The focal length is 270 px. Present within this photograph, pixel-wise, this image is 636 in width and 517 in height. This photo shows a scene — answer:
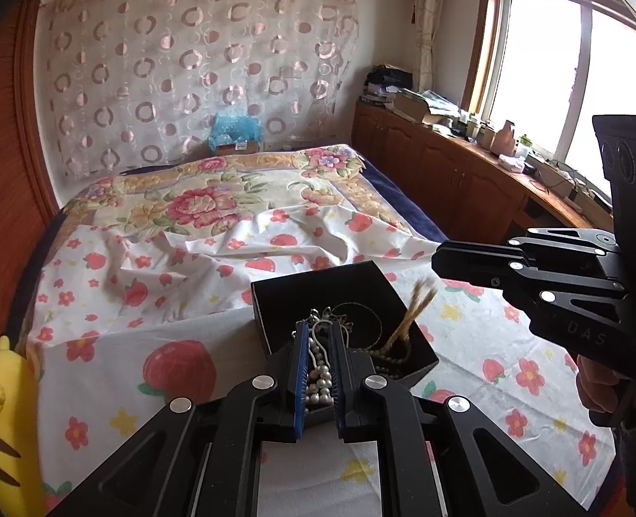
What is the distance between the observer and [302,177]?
1149 millimetres

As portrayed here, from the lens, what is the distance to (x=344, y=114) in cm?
196.1

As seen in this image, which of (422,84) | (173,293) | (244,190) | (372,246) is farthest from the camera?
(422,84)

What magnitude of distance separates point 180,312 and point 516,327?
1.941 feet

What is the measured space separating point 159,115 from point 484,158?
200.7 centimetres

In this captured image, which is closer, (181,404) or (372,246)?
(181,404)

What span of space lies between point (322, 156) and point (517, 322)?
46.74 inches

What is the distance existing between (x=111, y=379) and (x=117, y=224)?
796 millimetres

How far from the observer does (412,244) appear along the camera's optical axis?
0.65 meters

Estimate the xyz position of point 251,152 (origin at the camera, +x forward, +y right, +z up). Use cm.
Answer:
(163.7, -43.7, 70.3)

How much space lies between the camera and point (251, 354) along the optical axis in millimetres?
241

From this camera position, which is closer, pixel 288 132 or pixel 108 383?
pixel 108 383

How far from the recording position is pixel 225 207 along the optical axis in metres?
0.92

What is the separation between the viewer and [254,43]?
134.4cm

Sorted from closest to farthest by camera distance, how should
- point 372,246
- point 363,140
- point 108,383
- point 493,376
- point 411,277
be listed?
point 108,383 < point 493,376 < point 411,277 < point 372,246 < point 363,140

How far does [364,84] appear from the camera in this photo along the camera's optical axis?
184.4cm

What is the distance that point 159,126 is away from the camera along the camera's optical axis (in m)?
1.44

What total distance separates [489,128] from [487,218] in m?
0.63

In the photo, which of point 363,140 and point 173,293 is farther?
point 363,140

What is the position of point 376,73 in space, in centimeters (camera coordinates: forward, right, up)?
(170.4, 45.5, 145.6)

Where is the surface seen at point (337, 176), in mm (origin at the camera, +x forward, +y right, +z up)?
(1195, 90, 380)

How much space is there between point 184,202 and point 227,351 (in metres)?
0.86

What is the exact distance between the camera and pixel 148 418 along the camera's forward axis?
171 mm
